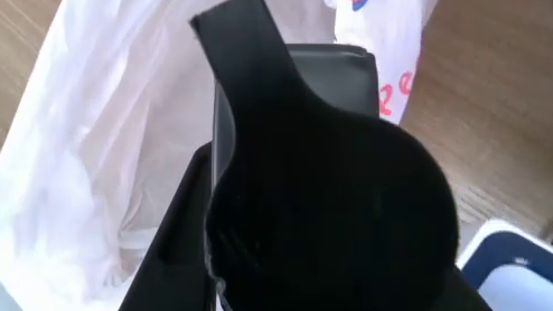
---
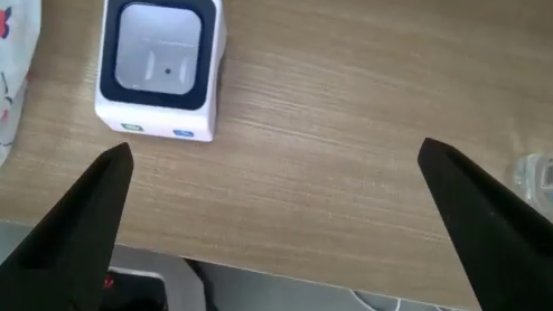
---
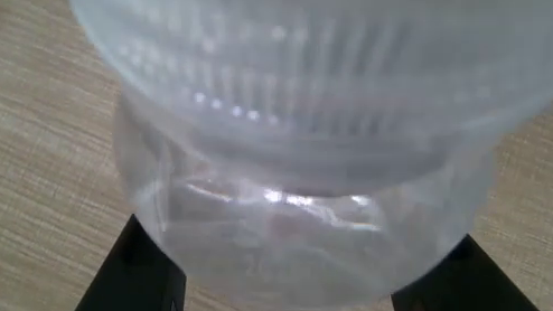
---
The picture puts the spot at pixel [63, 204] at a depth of 20.5 centimetres.
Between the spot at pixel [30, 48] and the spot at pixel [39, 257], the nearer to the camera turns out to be the spot at pixel [39, 257].
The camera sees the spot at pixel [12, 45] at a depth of 22.9 centimetres.
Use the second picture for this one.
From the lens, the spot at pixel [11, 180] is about 31.8 centimetres away.
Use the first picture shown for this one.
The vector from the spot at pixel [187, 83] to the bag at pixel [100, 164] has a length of 10.0 centimetres.
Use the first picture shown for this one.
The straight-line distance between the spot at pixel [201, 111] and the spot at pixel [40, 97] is 12.0 centimetres.
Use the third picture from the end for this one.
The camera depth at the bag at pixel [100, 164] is 26.1 centimetres.
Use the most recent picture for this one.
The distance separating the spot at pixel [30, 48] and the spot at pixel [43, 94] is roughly 3.5 centimetres.
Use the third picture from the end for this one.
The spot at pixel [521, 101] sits 26.7 centimetres from the camera.
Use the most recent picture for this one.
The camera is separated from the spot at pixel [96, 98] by 22.2 centimetres.
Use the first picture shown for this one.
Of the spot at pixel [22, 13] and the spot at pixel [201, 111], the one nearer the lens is the spot at pixel [201, 111].
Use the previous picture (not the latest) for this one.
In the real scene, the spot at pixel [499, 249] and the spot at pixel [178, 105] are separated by 24.7 centimetres, point to point.
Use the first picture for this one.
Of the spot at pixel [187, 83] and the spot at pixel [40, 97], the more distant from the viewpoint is the spot at pixel [187, 83].
